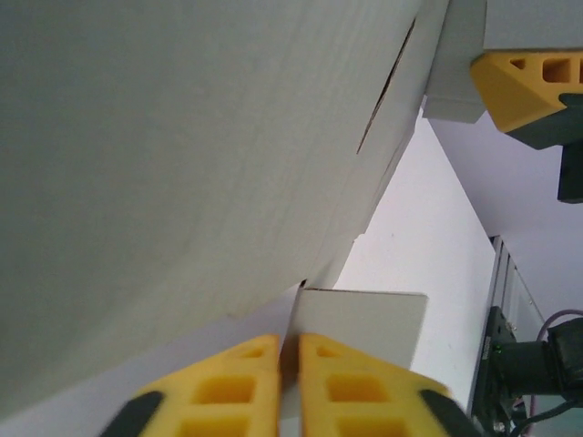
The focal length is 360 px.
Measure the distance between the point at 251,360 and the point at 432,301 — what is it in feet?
1.243

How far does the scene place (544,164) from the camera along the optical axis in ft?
1.915

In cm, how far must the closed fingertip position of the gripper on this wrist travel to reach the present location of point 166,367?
11.8

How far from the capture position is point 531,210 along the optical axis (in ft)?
2.065

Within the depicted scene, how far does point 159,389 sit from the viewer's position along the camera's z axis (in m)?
0.065

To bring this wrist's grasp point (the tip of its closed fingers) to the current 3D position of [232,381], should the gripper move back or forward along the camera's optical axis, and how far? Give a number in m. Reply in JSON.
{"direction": "back", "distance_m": 0.022}

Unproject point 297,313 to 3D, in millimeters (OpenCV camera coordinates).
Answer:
(2, 25, 94)

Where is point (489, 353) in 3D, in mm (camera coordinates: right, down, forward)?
(253, 170, 445)

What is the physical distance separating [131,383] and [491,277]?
571mm

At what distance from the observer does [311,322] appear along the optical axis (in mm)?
96

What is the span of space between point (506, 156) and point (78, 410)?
26.58 inches

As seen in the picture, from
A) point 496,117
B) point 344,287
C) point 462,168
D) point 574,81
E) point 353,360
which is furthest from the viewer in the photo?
point 462,168

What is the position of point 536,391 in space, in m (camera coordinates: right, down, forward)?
(0.293, 0.204, 0.416)

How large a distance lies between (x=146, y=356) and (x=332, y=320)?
0.403 ft

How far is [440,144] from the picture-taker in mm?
648

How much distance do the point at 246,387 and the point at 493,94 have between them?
14.7 centimetres

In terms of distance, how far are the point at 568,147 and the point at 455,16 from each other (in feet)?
0.306

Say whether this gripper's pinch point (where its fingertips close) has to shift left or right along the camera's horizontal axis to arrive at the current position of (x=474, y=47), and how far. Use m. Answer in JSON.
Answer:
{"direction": "right", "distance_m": 0.072}

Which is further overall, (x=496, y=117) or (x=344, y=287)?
(x=344, y=287)

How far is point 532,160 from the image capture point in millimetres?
589

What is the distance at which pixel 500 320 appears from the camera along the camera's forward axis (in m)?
0.511

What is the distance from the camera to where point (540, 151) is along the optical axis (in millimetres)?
577

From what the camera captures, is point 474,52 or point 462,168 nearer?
point 474,52

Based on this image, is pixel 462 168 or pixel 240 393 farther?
pixel 462 168

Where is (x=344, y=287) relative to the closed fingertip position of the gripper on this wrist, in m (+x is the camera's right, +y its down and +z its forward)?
(0.046, 0.024, 0.211)

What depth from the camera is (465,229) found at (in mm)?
558

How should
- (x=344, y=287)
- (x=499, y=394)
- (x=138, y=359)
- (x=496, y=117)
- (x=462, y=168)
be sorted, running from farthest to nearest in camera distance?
1. (x=462, y=168)
2. (x=499, y=394)
3. (x=344, y=287)
4. (x=138, y=359)
5. (x=496, y=117)
